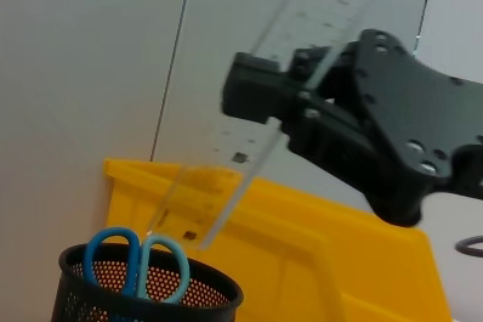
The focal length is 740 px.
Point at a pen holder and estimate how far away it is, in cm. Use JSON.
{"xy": [97, 320], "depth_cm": 29.4}
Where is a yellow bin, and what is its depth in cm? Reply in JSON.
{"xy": [334, 280], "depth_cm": 40.0}
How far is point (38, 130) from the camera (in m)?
0.48
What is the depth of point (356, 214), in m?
0.54
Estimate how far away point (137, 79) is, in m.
0.54
